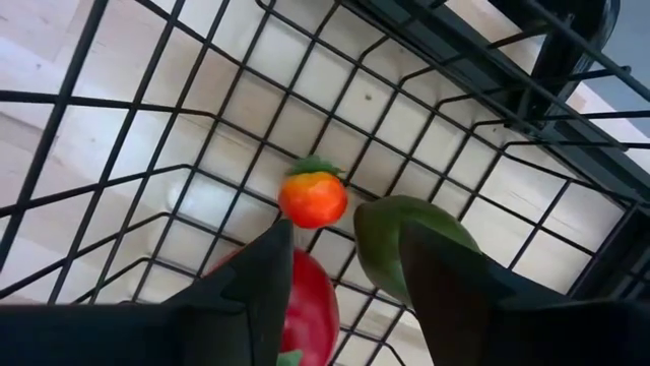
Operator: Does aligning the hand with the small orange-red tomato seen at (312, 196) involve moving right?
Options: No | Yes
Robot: No
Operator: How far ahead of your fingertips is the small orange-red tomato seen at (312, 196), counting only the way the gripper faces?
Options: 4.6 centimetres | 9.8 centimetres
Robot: 4.6 centimetres
